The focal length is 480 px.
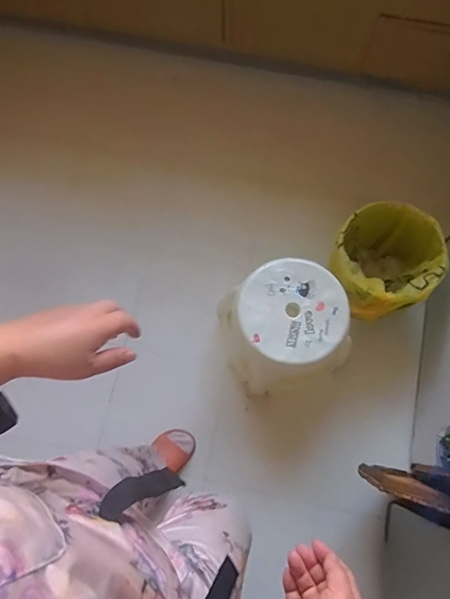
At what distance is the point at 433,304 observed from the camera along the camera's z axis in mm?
1300

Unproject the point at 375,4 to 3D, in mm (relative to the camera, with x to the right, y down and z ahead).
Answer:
(426, -836, 1350)

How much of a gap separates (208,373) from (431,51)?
1.169 metres

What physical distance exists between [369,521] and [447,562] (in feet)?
0.642

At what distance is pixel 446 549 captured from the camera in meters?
1.081

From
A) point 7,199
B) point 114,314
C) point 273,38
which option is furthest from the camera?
point 7,199

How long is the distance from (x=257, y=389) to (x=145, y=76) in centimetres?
119.9

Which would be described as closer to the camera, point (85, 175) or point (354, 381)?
point (354, 381)

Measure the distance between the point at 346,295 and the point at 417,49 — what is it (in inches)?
33.71

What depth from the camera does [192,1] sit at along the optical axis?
5.003 ft

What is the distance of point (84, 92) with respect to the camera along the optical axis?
1740 mm

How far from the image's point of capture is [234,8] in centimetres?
150.4

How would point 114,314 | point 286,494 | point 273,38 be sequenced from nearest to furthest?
1. point 114,314
2. point 286,494
3. point 273,38

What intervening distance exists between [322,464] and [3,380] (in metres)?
1.015

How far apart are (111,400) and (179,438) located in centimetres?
22.4

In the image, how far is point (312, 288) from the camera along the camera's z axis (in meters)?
1.133

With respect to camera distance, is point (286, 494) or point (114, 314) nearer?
point (114, 314)

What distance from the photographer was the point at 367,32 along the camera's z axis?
1432mm

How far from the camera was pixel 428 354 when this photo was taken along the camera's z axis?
4.250 ft

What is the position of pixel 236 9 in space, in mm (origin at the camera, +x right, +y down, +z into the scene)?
(37, -917, 1505)

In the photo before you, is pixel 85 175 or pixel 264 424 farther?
pixel 85 175

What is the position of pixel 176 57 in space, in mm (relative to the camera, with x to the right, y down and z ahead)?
(-174, -865, 1703)

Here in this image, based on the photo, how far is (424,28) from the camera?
138.8 centimetres
